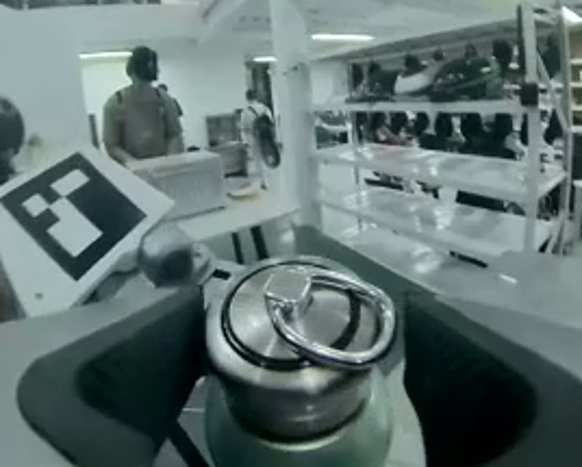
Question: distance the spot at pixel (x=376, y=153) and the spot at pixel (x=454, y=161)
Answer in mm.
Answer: It's about 700 mm.

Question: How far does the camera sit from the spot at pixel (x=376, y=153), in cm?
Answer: Roughly 255 cm from the viewpoint.

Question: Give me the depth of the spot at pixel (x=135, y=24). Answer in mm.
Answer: Looks like 3849 mm.

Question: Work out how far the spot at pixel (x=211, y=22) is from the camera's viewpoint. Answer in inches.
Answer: Its depth is about 156 in.

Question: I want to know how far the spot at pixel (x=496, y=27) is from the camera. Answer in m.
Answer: Around 1.26 m.

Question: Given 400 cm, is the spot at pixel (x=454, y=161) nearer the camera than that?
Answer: Yes

